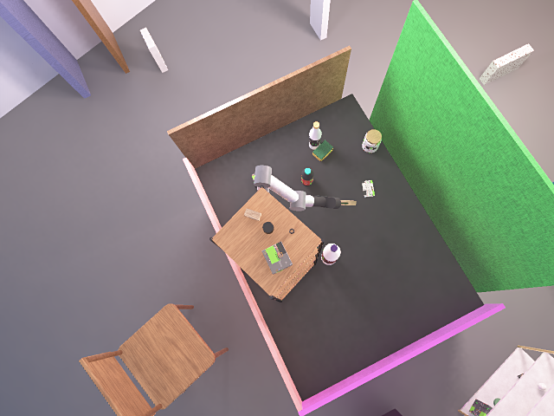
How much farther from the viewer is the sponge near [322, 151] than the bottle near [331, 254]?
1) 33 cm 2) 19 cm
1

Depth estimate for pixel [433, 266], please.
1) 187 cm 2) 90 cm 3) 389 cm
1

distance camera the jar near [371, 141]
1) 567 cm 2) 330 cm 3) 192 cm
3

In this picture, how far from the camera is pixel [277, 234]?
1) 90 cm 2) 127 cm
2

I'm trying to figure out how much farther back pixel [391, 149] is than pixel [264, 330]. Any idea?
1) 39 cm 2) 174 cm 3) 82 cm 4) 18 cm
3

Which is nearer in depth, pixel [379, 123] or pixel [378, 140]?
1) pixel [379, 123] 2) pixel [378, 140]
2

Find the distance between pixel [183, 313] and the camera.
1) 494 cm 2) 900 cm 3) 271 cm 4) 1641 cm
3

